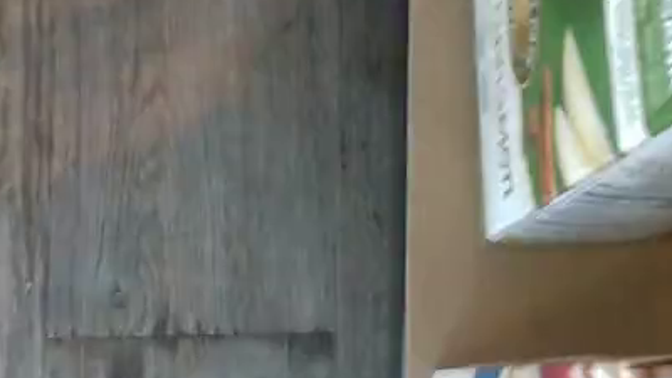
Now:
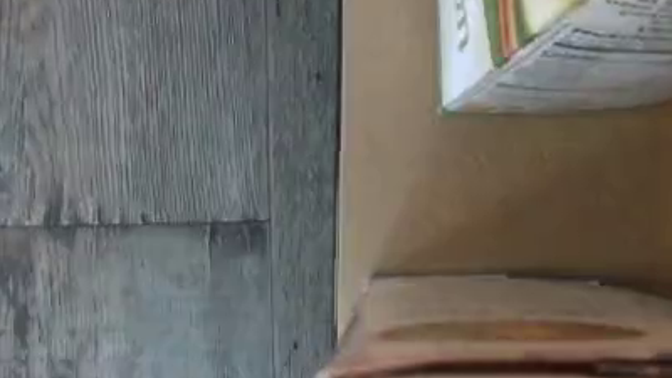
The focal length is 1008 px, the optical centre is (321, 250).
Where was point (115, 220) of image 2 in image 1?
[210, 332]
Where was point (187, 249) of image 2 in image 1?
[269, 356]
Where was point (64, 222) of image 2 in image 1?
[169, 333]
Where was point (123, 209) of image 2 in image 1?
[217, 322]
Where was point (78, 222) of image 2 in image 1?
[180, 333]
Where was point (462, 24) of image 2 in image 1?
[507, 178]
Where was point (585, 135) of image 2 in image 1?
[595, 262]
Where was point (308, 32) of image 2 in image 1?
[367, 183]
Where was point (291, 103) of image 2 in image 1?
[354, 238]
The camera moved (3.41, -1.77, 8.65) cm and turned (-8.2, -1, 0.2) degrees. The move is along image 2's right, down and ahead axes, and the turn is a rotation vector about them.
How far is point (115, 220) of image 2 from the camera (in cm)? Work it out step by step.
In image 1: (210, 332)
Lens distortion: small
With the camera's turn undone = (210, 332) rotated by (8.2, 1, -0.2) degrees = (228, 188)
Shift in x = 228 - 115 = 113 px
Pixels from centre = 228 - 321 = -93 px
Depth = (focal length * move right - pixels from centre * move ahead) / shift = (1008 * 3.41 - (-93) * 8.65) / 113 = (3437.28 - (-804.45)) / 113 = 4241.73 / 113 = 37.5 cm
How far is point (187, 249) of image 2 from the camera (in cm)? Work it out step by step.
In image 1: (269, 356)
Lens distortion: small
With the camera's turn undone = (269, 356) rotated by (8.2, 1, -0.2) degrees = (287, 211)
Shift in x = 287 - 187 = 100 px
Pixels from centre = 287 - 321 = -34 px
Depth = (focal length * move right - pixels from centre * move ahead) / shift = (1008 * 3.41 - (-34) * 8.65) / 100 = (3437.28 - (-294.1)) / 100 = 3731.38 / 100 = 37.3 cm
